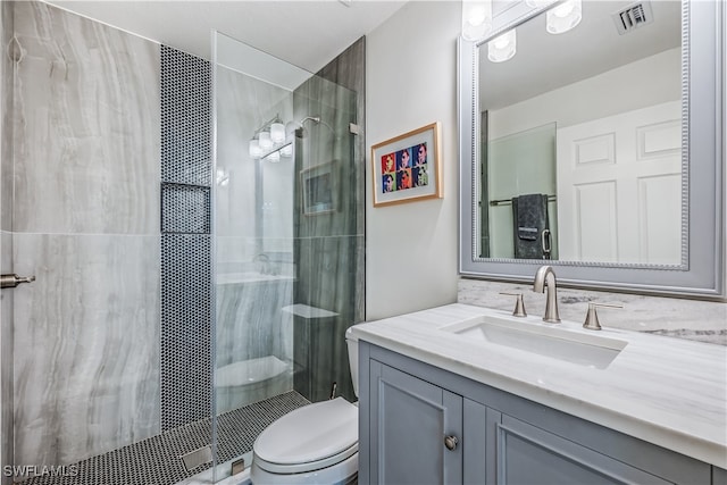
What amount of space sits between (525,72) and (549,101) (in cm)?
17

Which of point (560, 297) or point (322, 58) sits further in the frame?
point (322, 58)

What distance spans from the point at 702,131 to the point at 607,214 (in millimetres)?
290

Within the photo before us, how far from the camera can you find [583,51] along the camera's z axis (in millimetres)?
1078

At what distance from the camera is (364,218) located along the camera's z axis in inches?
76.3

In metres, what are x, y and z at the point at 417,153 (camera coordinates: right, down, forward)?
(0.27, -0.44, 1.57)

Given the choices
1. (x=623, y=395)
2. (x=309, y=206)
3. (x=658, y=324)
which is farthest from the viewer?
(x=309, y=206)

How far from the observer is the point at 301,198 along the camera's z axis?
190cm

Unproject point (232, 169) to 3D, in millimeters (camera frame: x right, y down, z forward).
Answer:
(-648, -359, 1578)

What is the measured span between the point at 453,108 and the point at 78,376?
7.67ft

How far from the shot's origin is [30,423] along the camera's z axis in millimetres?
1573

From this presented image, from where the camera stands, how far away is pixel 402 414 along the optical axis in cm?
86

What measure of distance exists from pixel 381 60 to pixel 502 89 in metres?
0.83

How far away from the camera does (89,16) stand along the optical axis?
172 cm

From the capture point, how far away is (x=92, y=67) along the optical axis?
68.5 inches

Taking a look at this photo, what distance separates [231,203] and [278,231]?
12.4 inches

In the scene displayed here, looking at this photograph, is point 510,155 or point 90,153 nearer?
point 510,155

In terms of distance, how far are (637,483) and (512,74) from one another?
130 cm

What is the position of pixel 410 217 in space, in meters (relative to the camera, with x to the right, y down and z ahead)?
(0.24, -0.13, 1.65)

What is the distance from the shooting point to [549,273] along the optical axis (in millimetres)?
1002

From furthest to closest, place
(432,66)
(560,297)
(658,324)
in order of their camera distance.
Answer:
(432,66) > (560,297) > (658,324)

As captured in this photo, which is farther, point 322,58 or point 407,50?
point 322,58

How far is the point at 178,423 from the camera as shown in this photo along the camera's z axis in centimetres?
197
